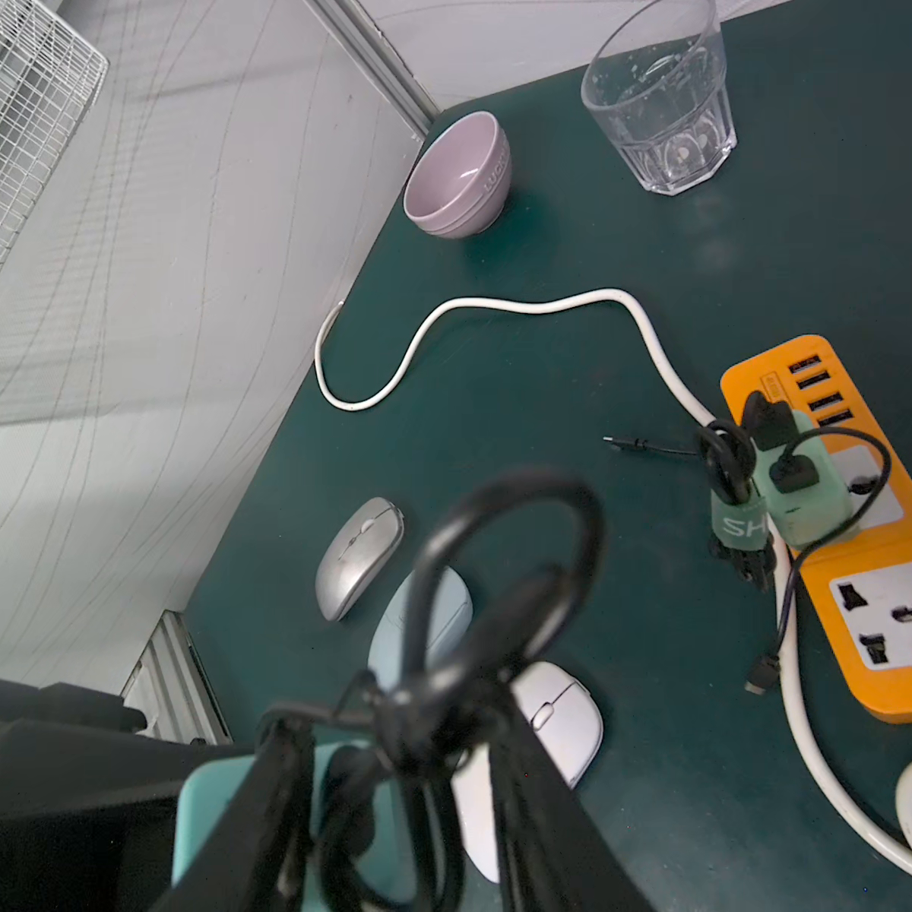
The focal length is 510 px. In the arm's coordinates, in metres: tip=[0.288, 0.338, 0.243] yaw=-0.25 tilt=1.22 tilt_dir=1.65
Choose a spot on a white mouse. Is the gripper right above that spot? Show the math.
White mouse: at (555, 716)
Where the gripper would land: (731, 806)
Offset right in the picture ≈ -0.070 m
Offset up in the picture ≈ 0.041 m
Picture right, in the arm's axes = (cos(yaw), sin(yaw)) = (cos(-0.25), sin(-0.25)) = (0.969, -0.247)
Picture up, in the arm's axes = (-sin(yaw), cos(yaw)) = (0.247, 0.969)
Move = offset right * picture right + offset up * picture up = -0.070 * (0.969, -0.247) + 0.041 * (0.247, 0.969) = (-0.058, 0.057) m
Goal = tip + move = (0.288, 0.338) + (-0.058, 0.057) = (0.230, 0.395) m
Length of the move = sqrt((-0.058)^2 + 0.057^2) = 0.081 m
Lined up (within 0.02 m)? 0.081 >= 0.02, so no
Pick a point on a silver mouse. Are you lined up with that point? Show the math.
Silver mouse: at (357, 556)
Where the gripper would land: (731, 806)
Offset right in the picture ≈ -0.225 m
Offset up in the picture ≈ 0.173 m
Picture right, in the arm's axes = (cos(yaw), sin(yaw)) = (cos(-0.25), sin(-0.25)) = (0.969, -0.247)
Picture up, in the arm's axes = (-sin(yaw), cos(yaw)) = (0.247, 0.969)
Move = offset right * picture right + offset up * picture up = -0.225 * (0.969, -0.247) + 0.173 * (0.247, 0.969) = (-0.175, 0.223) m
Goal = tip + move = (0.288, 0.338) + (-0.175, 0.223) = (0.113, 0.561) m
Length of the move = sqrt((-0.175)^2 + 0.223^2) = 0.283 m
Lined up (within 0.02 m)? 0.283 >= 0.02, so no
